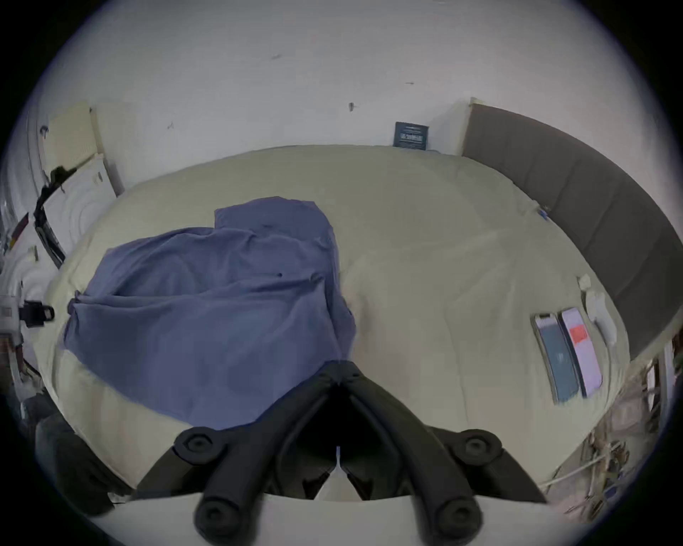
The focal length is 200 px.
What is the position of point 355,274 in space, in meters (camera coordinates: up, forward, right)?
(-0.001, 0.232, 0.017)

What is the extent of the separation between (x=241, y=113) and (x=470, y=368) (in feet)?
4.03

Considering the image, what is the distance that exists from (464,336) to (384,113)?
1084 millimetres

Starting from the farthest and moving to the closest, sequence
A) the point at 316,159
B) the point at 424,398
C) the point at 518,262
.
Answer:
the point at 316,159
the point at 518,262
the point at 424,398

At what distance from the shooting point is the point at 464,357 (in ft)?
0.53

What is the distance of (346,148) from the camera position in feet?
1.90

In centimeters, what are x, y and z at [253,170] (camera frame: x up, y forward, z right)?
(33.0, 55.6, -28.1)

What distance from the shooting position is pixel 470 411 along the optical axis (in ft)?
0.42

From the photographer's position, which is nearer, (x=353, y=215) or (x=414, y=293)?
(x=414, y=293)

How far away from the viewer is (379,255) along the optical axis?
250mm

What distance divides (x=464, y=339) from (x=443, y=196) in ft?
0.89

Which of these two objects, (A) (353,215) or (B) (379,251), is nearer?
(B) (379,251)

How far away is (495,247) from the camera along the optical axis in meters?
0.24

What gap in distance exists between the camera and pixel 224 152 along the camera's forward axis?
86.2 cm

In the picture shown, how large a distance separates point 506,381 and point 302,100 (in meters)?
1.16

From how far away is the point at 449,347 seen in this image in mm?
169

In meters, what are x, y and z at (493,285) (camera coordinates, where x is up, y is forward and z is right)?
(-0.015, 0.204, 0.188)

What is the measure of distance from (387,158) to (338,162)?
5.35 inches

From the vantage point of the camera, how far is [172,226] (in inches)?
15.04

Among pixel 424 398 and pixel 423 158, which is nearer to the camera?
pixel 424 398

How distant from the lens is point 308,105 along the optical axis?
0.75 metres

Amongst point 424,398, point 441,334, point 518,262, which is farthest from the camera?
point 518,262

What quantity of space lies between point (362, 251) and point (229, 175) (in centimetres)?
61.9
